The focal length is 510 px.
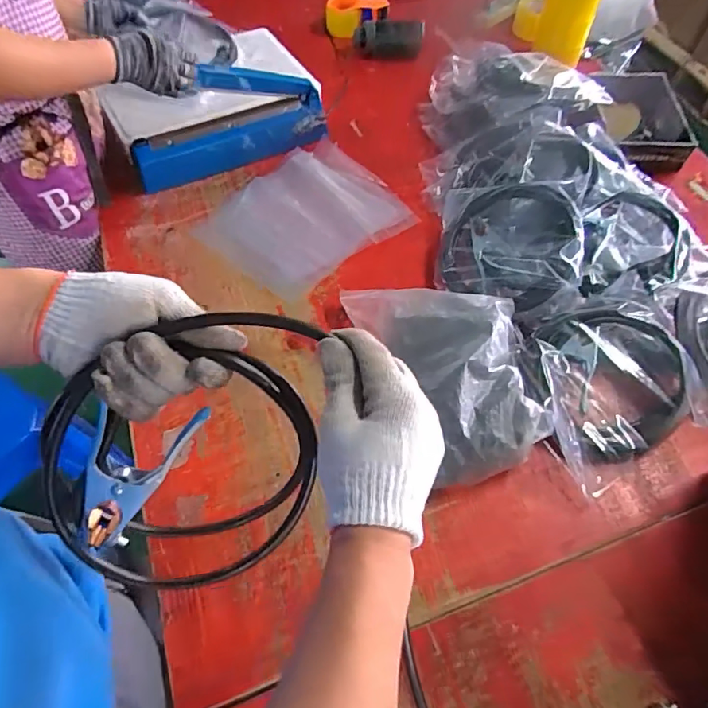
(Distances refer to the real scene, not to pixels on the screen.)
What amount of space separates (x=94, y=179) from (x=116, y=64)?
242 millimetres

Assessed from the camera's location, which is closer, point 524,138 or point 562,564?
point 562,564

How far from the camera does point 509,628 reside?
23.79 inches

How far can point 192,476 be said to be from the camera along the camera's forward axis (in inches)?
27.38

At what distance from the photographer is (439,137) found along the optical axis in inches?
42.12

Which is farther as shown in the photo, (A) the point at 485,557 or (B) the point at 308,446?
(A) the point at 485,557

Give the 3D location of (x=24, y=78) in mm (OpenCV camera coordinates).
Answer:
(-429, -358, 658)

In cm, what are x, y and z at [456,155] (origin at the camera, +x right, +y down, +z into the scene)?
(20.6, -40.0, 102.0)

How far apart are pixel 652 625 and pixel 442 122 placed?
964mm

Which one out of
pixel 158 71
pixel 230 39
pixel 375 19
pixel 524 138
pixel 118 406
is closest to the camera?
pixel 118 406

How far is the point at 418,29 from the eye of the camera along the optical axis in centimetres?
121.1

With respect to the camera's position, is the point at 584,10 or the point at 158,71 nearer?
the point at 158,71

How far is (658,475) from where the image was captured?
0.715m

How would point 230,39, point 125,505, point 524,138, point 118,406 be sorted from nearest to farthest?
point 118,406, point 125,505, point 524,138, point 230,39

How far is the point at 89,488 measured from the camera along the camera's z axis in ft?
1.299

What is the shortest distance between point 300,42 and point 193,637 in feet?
4.677

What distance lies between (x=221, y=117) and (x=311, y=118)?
180 mm

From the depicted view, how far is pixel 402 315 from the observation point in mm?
746

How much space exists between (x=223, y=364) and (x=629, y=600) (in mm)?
581

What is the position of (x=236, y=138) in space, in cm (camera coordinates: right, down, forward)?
(-23.5, -43.3, 101.5)

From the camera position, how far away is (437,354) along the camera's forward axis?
2.291 ft

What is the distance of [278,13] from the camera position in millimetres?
1445

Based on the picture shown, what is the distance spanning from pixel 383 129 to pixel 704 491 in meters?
0.931
